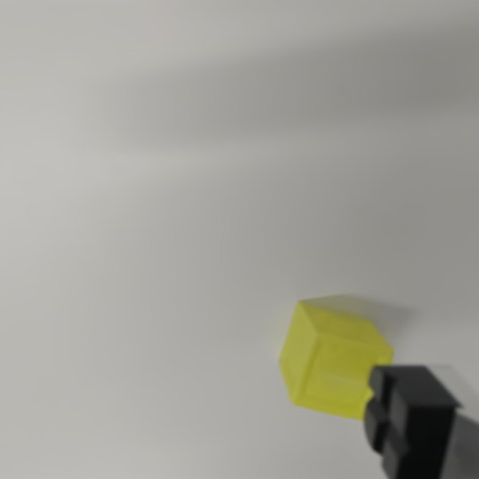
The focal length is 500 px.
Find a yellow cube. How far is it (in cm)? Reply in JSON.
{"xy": [332, 348], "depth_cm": 33.4}
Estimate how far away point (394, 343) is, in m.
0.39
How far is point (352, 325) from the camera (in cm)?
36.1
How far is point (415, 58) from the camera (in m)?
0.33
